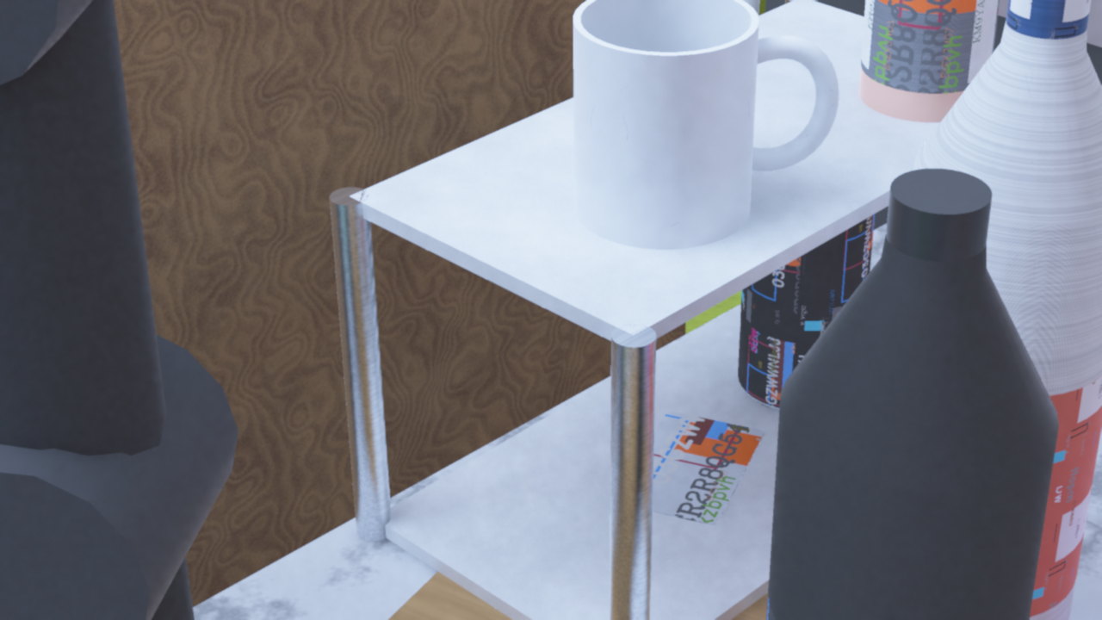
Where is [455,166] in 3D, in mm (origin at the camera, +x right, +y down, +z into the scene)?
(-44, -65, 859)

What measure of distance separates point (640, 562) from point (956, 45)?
0.29 m

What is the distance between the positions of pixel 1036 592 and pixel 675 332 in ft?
2.12

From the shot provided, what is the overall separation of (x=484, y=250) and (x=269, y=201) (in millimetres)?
332

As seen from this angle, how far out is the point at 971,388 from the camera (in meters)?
0.56

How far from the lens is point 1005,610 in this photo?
600mm

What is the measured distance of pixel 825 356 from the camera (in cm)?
58.7

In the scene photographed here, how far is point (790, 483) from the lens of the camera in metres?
0.60

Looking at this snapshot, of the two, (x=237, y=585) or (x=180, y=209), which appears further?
(x=180, y=209)

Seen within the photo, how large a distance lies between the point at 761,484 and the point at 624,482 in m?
0.20

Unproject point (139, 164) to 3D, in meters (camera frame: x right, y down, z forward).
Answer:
(-0.222, -0.078, 1.017)

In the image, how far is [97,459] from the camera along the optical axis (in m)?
0.60

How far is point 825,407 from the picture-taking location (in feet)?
1.91

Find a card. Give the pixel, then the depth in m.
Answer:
(699,465), 0.960 m

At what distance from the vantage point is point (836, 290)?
95.8 centimetres

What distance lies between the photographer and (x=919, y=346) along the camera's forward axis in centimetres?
56.3

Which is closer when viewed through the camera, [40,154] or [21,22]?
[21,22]

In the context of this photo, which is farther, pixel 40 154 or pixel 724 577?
pixel 724 577
